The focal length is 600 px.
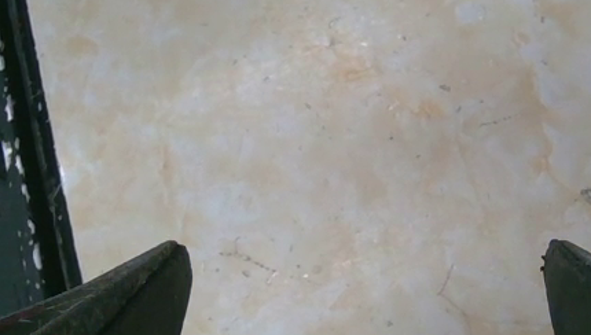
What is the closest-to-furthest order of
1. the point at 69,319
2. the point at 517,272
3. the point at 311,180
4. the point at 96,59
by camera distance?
the point at 69,319 < the point at 517,272 < the point at 311,180 < the point at 96,59

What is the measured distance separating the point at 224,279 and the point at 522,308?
0.149 m

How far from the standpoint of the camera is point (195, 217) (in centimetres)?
32.6

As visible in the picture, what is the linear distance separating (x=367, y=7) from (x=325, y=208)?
108mm

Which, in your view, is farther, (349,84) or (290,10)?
(290,10)

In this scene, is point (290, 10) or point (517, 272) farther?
point (290, 10)

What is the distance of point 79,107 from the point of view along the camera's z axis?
36.6 centimetres

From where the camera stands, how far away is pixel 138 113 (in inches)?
13.81

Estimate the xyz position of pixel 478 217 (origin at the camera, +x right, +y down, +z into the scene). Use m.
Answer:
(0.087, 0.024, 0.273)

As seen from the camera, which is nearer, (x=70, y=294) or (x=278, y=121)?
(x=70, y=294)

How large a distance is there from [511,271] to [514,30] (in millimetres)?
118

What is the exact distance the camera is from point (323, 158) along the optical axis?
0.306m

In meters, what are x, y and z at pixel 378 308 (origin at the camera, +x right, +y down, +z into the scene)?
(0.040, 0.068, 0.282)

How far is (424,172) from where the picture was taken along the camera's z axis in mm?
286

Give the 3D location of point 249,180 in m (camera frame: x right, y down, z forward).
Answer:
(-0.023, 0.007, 0.319)

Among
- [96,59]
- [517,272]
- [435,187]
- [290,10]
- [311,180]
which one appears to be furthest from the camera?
[96,59]

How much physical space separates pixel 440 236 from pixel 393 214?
2.5cm

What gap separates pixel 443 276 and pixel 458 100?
3.40 inches

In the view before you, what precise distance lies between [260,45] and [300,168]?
73 mm

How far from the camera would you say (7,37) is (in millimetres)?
393

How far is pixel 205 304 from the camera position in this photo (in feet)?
1.032

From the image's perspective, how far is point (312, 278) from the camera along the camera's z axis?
29.7 cm

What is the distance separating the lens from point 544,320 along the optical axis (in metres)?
0.254
